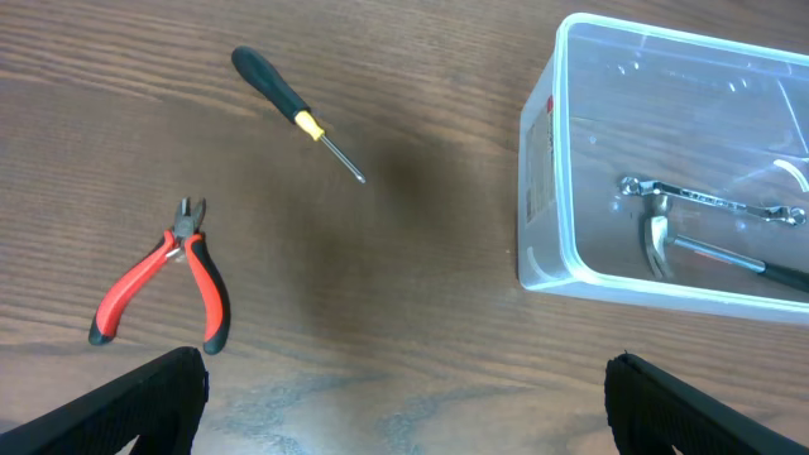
**Determine if the end effector, advanced 50 centimetres along its pointing direction, would still be short of the wrench at (708,200). (Y/N)**
N

**To center the gripper on the wrench at (708,200), go left or right?**
right

